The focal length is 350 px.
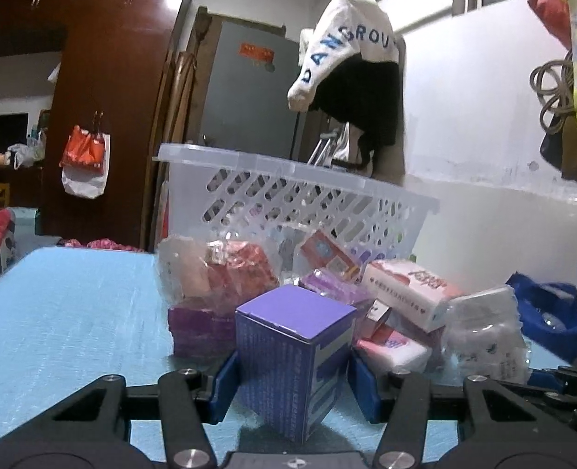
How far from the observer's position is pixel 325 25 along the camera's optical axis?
1197mm

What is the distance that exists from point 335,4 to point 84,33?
1795 mm

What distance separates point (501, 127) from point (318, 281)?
3.183ft

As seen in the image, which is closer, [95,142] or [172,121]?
[95,142]

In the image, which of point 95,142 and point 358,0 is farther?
point 95,142

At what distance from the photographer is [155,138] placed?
226.4 cm

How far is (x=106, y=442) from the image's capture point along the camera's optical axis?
0.056 meters

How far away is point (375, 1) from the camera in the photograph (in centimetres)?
127.5

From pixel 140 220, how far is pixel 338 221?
2.205 metres

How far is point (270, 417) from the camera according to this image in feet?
0.435

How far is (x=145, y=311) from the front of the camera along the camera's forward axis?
9.97 inches

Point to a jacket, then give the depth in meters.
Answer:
[353,73], 1.254 meters

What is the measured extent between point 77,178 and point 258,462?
2.443m

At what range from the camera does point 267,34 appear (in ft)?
8.216

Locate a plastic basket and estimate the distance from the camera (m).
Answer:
(294, 192), 0.297 m

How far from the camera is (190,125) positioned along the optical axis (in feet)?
8.570

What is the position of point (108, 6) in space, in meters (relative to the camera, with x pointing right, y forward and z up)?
(-1.258, 1.824, 1.674)

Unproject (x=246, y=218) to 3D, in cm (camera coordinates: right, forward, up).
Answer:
(-3.6, 29.7, 1.4)

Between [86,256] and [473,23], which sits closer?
[86,256]
